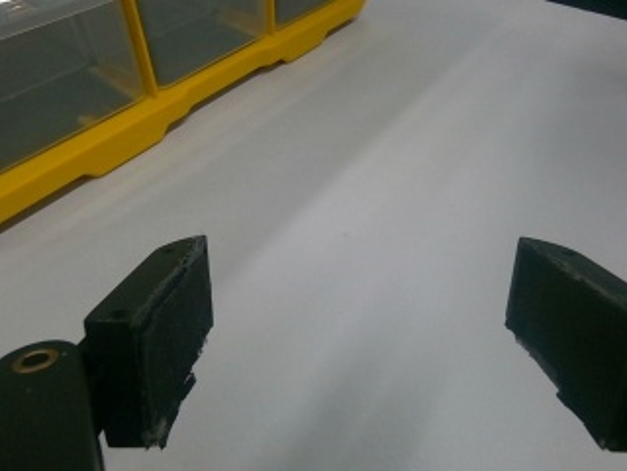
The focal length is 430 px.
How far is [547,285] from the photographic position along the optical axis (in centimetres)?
7.0

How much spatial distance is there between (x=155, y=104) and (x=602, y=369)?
290 mm

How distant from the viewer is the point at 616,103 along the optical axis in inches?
14.28

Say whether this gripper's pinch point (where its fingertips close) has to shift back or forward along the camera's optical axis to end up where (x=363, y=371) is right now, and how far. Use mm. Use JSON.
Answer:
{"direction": "forward", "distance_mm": 86}

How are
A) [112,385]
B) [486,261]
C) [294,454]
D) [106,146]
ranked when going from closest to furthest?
[112,385] → [294,454] → [486,261] → [106,146]

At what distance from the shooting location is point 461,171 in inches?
11.58

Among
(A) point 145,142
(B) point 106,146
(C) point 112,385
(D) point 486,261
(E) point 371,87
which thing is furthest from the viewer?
(E) point 371,87

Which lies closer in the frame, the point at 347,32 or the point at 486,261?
the point at 486,261

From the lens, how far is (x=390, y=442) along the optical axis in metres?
0.179

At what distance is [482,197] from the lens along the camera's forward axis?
0.279 metres

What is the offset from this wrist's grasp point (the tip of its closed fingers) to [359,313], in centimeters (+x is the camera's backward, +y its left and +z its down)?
(-10.6, -1.2, 3.2)

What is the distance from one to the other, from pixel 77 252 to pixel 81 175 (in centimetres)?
6.2

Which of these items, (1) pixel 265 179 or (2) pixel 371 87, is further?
(2) pixel 371 87

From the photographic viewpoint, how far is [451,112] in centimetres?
34.0

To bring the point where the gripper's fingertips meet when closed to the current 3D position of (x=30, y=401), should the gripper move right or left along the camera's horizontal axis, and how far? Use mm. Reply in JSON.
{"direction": "left", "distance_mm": 51}

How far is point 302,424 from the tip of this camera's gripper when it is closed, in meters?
0.102

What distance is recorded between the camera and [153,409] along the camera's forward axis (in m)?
0.073

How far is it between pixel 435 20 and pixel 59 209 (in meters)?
0.401

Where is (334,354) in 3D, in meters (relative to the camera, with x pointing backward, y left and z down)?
(-0.204, -0.010, 0.057)

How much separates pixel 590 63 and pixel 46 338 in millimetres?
497

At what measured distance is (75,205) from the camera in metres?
0.256

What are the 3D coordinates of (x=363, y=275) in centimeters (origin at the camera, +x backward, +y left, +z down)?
(-23.5, -2.8, 2.2)

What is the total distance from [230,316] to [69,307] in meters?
0.079

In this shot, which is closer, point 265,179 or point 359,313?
point 359,313

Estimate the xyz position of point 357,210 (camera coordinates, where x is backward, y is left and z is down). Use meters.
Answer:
(-0.265, -0.028, -0.015)

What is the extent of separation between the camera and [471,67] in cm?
38.9
